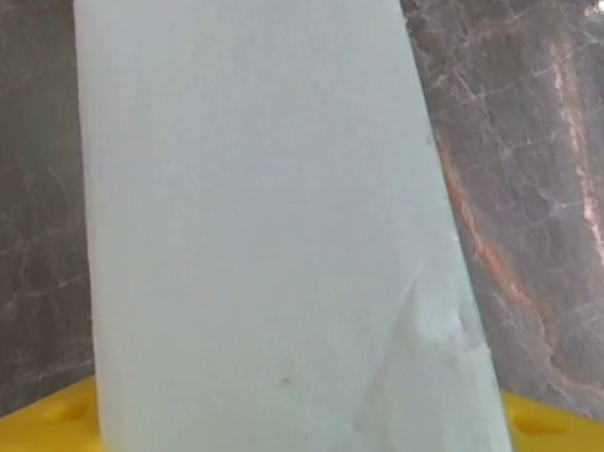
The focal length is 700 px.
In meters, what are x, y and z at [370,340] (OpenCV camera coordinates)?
(0.007, 0.011, 0.071)

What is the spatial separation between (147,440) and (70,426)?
0.048 feet

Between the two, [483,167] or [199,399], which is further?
[483,167]

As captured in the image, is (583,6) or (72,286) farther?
(583,6)

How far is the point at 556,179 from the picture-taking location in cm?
20.1

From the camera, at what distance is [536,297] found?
195 millimetres

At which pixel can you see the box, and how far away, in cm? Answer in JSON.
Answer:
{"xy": [261, 181], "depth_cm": 7.7}

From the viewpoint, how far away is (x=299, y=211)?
0.08 meters

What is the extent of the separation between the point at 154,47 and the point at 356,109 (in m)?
0.03

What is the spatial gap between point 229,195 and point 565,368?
0.14m

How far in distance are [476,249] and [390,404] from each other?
0.13m

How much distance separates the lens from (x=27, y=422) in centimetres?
7.9

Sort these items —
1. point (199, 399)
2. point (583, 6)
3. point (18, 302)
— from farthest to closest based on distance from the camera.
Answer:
point (583, 6)
point (18, 302)
point (199, 399)

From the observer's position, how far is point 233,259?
7.5cm

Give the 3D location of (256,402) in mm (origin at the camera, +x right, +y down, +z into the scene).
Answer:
(-4, 17, 70)

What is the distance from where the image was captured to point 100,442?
7.6cm

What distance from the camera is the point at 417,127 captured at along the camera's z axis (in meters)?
0.08

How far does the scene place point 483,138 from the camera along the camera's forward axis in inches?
7.98
